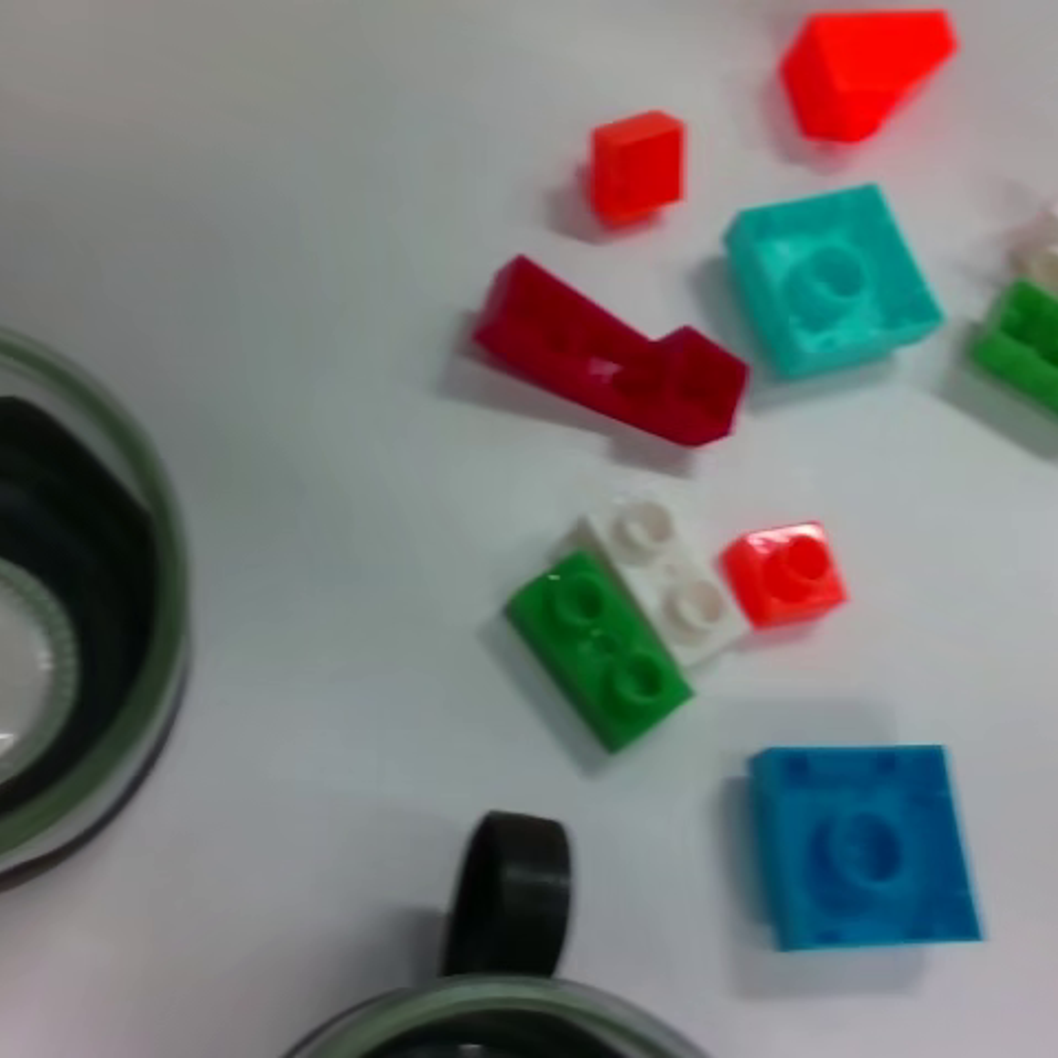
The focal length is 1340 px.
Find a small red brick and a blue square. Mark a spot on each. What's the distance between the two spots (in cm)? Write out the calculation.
Small red brick: at (787, 574), depth ≈ 23.4 cm
Blue square: at (860, 843), depth ≈ 21.8 cm
Difference in the image plane ≈ 4.4 cm
Depth difference = 23.4 − 21.8 = 1.6 cm
Straight-line distance = √(difference in the image plane² + depth difference²) = √(4.4² + 1.6²) = 4.7 cm
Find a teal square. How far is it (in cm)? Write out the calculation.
Pixel: (832, 274)
Edges: (787, 204), (866, 362)
Apparent size = √((866 − 787)² + (362 − 204)²) = 177 px
Real size ≈ 3.3 cm
Depth = focal length × real size ÷ apparent size = 1340 × 3.3 ÷ 177 = 25.0 cm
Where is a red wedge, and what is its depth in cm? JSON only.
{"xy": [860, 67], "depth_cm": 26.8}
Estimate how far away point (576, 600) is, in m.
0.225
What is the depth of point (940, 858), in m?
0.219
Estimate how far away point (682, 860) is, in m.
0.222
